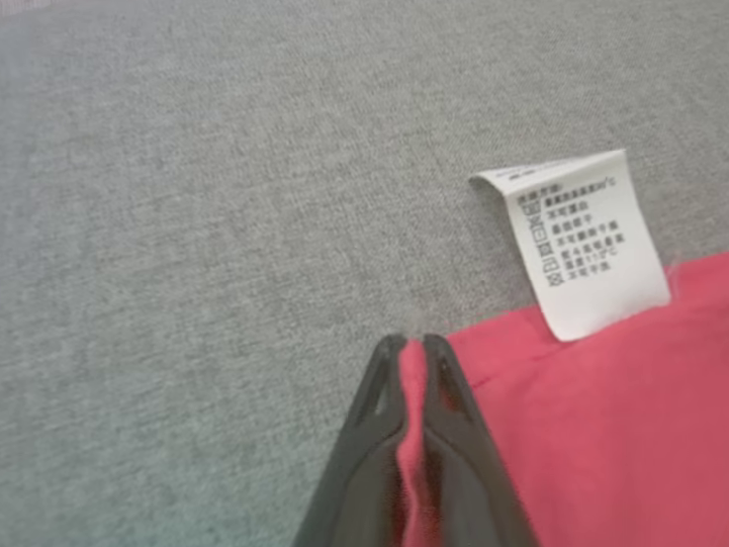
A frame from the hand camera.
Is the spot at pixel (655, 21) or the spot at pixel (321, 182) the nearer one? Tell me briefly.
Answer: Closer: the spot at pixel (321, 182)
how far away is the spot at pixel (107, 302) from the camera in this shot
Answer in a sentence.
Answer: I'd say 113 millimeters.
Distance of the spot at pixel (704, 203) from camera < 50 millimeters?
Answer: no
Which sits closer to the camera, the spot at pixel (433, 194) or the spot at pixel (389, 67), in this frame? Answer in a sentence.
Answer: The spot at pixel (433, 194) is closer to the camera.
Estimate how far from the lens the spot at pixel (679, 514) is. Tell me briefly.
Answer: Depth: 82 millimeters.
Using depth, how far is the spot at pixel (704, 203) from the spot at pixel (321, 182)? Tell me briefly.
Answer: Around 100 millimeters, point to point.
How much is the distance from the spot at pixel (107, 302) to the spot at pixel (655, 21)? Tell me briefly.
Answer: 190 millimeters
